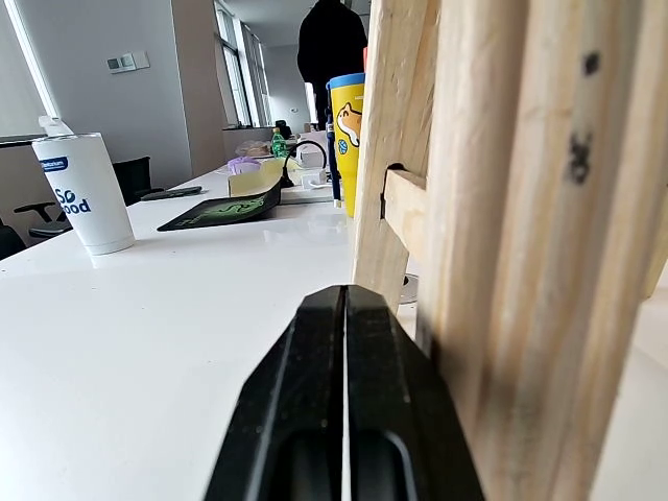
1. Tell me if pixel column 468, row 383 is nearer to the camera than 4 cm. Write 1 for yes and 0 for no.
0
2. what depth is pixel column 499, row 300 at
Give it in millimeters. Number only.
65
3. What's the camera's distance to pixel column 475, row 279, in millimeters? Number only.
64
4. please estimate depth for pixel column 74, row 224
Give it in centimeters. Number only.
46.7
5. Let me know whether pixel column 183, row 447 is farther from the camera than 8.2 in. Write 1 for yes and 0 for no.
0
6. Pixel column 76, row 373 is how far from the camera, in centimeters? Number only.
22.5
